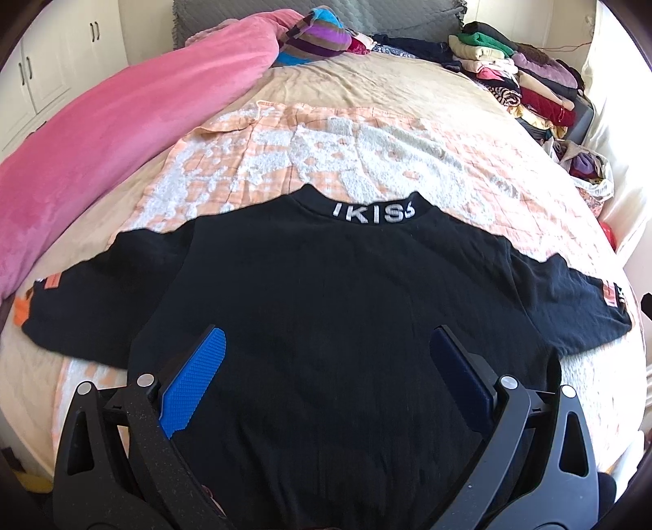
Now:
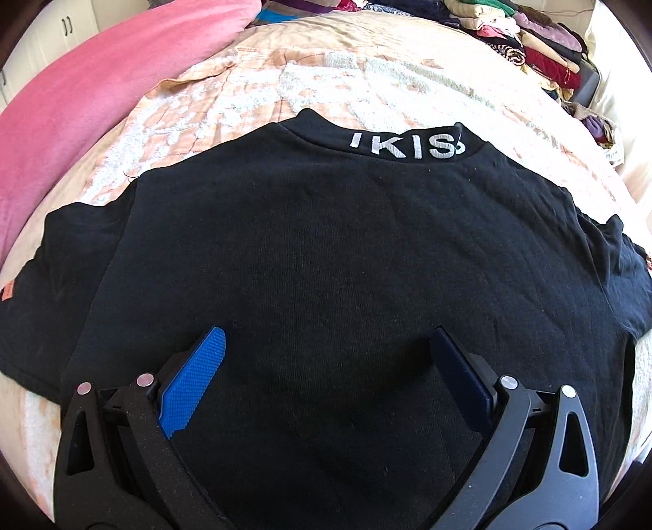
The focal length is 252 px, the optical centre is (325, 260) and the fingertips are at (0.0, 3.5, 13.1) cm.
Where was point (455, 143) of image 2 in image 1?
[404, 210]
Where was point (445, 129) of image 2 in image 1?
[397, 201]
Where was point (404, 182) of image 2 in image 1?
[365, 238]
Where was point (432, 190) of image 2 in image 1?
[382, 243]
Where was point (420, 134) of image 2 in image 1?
[380, 205]
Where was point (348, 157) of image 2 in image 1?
[331, 221]
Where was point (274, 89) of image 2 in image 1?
[286, 154]
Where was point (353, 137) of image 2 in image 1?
[336, 207]
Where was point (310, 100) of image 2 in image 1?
[312, 168]
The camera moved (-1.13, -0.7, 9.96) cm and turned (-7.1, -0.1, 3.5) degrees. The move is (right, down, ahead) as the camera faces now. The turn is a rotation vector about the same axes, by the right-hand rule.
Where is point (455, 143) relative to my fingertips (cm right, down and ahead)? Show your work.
Match in image 1: (404, 210)
Lens distortion: too large to triangulate
Depth ≈ 14.8 cm
Right of the camera ≈ 9.3 cm
Down from the camera ≈ -8.4 cm
From the fingertips = (right, down, depth) − fingertips = (9.3, -8.4, 14.8) − (0.0, 3.5, 13.1) = (9.3, -11.9, 1.7) cm
Would closing now pinch that exact spot? no
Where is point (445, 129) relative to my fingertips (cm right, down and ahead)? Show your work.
Match in image 1: (397, 201)
Lens distortion: too large to triangulate
Depth ≈ 15.0 cm
Right of the camera ≈ 8.7 cm
Down from the camera ≈ -9.6 cm
From the fingertips = (right, down, depth) − fingertips = (8.7, -9.6, 15.0) − (0.0, 3.5, 13.1) = (8.7, -13.1, 1.9) cm
Would closing now pinch that exact spot? no
